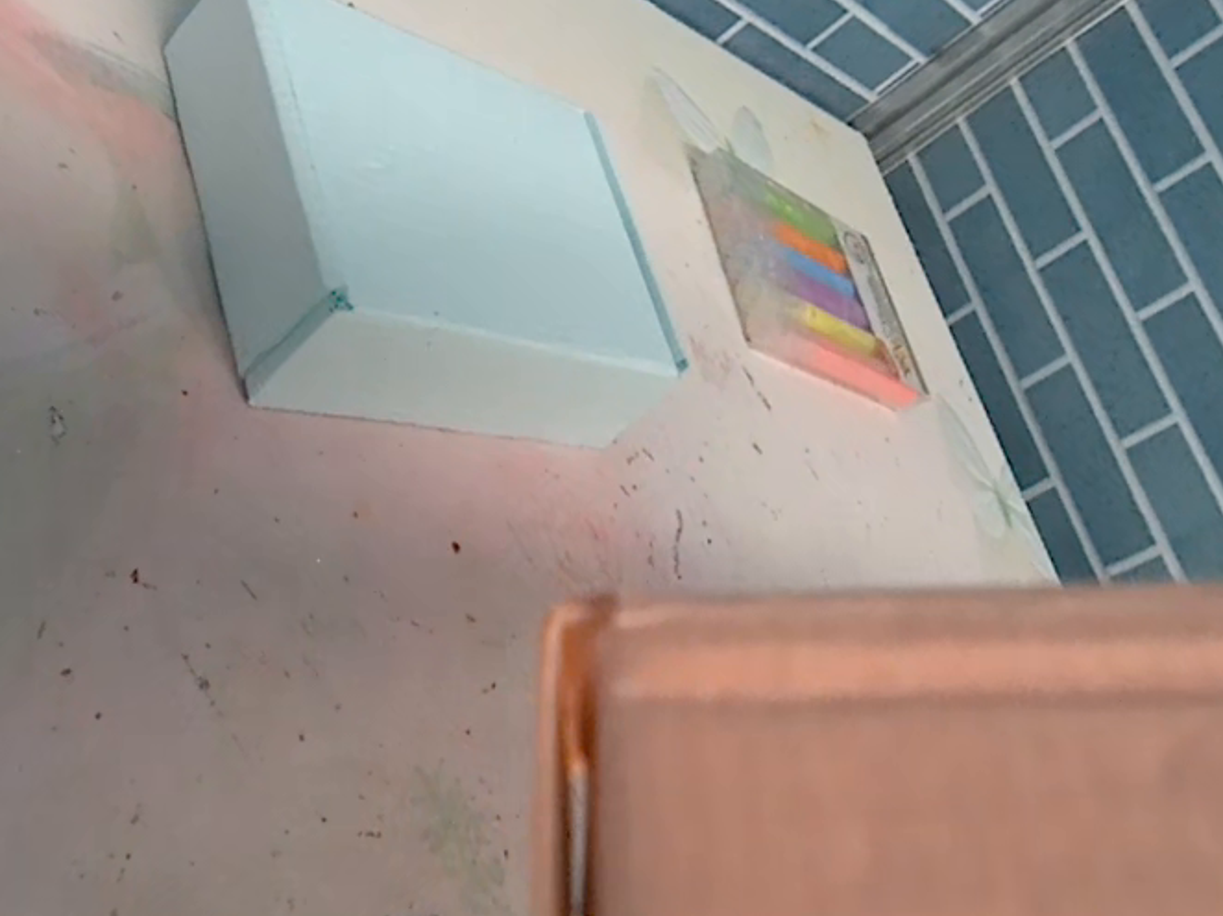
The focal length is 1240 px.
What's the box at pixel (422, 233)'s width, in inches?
about 6.5 in
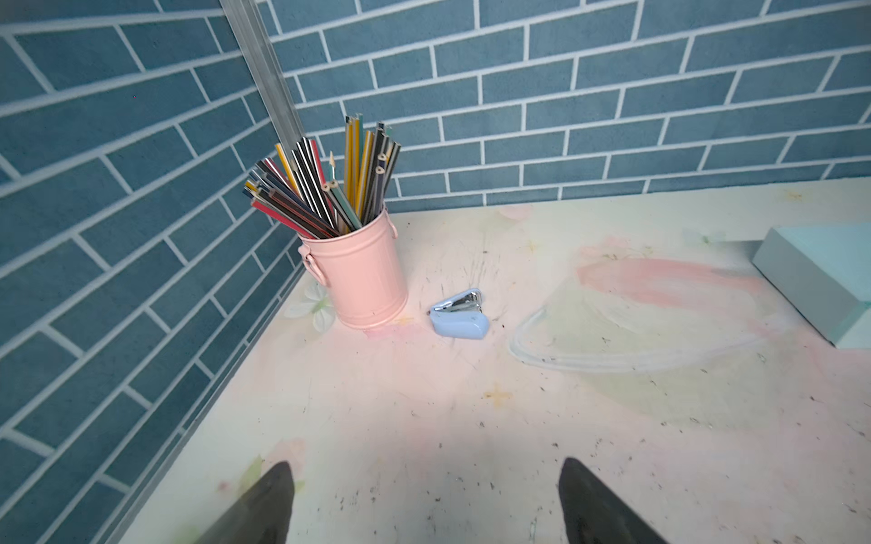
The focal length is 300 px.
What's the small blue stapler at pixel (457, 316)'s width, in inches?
about 2.1 in
